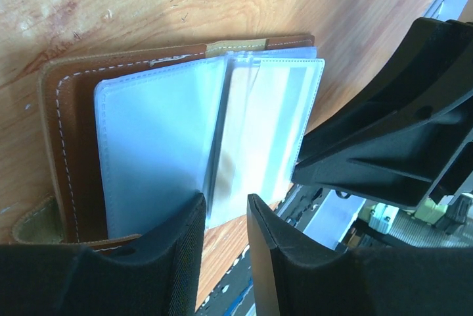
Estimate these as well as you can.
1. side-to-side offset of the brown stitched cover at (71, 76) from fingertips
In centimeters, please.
4.1 to the left
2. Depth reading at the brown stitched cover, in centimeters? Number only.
7.6
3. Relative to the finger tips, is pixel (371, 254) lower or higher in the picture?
lower
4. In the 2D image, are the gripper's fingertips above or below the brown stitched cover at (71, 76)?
below
